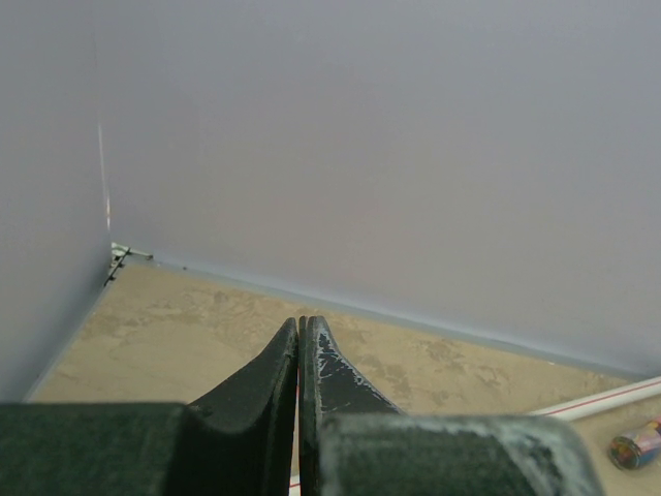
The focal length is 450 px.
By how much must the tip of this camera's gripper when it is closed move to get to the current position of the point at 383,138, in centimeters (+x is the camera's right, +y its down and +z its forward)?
(7.1, -15.6, 38.2)

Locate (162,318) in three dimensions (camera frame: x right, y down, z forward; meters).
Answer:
(-0.229, 0.096, 0.602)

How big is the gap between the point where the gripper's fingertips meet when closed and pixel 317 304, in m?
0.546

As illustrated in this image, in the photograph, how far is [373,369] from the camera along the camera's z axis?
631 mm

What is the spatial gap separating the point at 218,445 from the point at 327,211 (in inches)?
22.30

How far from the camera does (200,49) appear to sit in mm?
485

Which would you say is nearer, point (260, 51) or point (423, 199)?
point (260, 51)

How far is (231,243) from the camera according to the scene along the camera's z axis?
65.6 centimetres

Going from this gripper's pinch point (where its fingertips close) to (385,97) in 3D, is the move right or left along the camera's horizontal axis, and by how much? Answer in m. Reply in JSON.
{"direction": "right", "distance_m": 0.069}

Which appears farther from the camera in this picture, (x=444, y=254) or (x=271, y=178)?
(x=444, y=254)

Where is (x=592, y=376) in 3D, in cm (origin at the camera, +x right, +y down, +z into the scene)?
(42.3, 20.8, 70.9)

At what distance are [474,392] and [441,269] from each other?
0.600 feet

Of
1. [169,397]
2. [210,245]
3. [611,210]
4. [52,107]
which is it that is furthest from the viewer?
[210,245]

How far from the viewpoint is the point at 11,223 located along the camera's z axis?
1.422ft

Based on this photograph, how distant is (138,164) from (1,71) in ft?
0.722

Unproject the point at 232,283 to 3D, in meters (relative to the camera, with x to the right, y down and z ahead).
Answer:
(-0.150, 0.055, 0.681)

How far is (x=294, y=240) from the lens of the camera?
64.0cm

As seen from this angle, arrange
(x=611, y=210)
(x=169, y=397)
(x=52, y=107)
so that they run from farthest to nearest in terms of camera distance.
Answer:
(x=611, y=210)
(x=169, y=397)
(x=52, y=107)

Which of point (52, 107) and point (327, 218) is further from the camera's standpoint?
point (327, 218)

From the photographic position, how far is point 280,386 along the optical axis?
0.088 m

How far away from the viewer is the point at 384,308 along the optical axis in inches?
27.81

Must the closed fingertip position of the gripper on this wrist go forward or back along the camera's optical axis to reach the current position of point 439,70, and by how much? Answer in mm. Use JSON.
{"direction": "forward", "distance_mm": 326}

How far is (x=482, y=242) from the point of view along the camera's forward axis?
61.0cm

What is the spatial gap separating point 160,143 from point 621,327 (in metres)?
0.726

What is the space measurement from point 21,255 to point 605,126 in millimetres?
649

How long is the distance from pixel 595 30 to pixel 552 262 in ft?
0.999

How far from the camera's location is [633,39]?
435 millimetres
